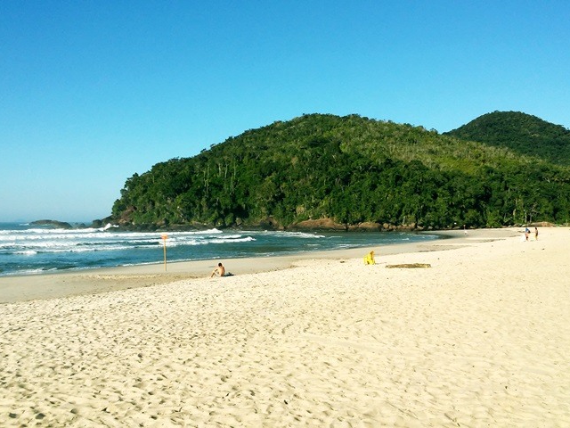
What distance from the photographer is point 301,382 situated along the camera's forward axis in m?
5.72

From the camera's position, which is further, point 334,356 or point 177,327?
point 177,327

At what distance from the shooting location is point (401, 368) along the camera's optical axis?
20.3ft

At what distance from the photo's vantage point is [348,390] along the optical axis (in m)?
5.47

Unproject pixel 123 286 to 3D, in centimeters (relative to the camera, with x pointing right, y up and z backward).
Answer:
(-657, -296, -1784)

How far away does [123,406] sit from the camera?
200 inches

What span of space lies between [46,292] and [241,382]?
13975 mm

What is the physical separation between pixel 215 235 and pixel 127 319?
5735 centimetres

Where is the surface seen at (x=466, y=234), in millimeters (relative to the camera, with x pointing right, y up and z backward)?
(25347, -2942, -59845)

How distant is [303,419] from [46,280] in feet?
61.9

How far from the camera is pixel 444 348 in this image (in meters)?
7.06

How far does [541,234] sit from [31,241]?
57.7 m

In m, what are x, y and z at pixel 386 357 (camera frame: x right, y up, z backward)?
(1.59, -2.22, -6.68)

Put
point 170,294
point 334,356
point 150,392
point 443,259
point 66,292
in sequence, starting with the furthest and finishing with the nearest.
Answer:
point 443,259 > point 66,292 > point 170,294 > point 334,356 > point 150,392

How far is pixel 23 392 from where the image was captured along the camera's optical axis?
5.55 m

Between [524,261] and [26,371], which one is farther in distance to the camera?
[524,261]

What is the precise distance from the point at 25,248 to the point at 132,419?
41219 mm

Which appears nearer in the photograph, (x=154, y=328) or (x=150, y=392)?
(x=150, y=392)

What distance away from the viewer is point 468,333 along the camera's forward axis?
25.8ft

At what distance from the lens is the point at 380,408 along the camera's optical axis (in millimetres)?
4907

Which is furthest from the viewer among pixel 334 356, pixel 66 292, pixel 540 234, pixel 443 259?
pixel 540 234

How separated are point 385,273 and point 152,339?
10.8 meters

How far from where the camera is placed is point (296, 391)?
5.40 m
